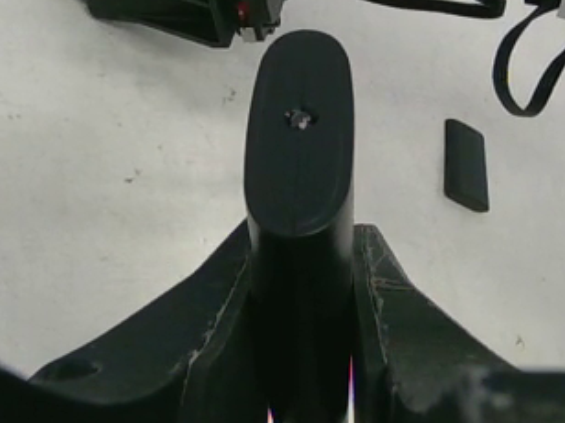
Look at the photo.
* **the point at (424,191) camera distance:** 47.8 centimeters
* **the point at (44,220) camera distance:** 32.6 centimeters
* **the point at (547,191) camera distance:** 56.4 centimeters
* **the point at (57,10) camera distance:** 35.4 centimeters
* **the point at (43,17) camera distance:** 34.9 centimeters
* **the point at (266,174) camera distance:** 9.0 centimeters
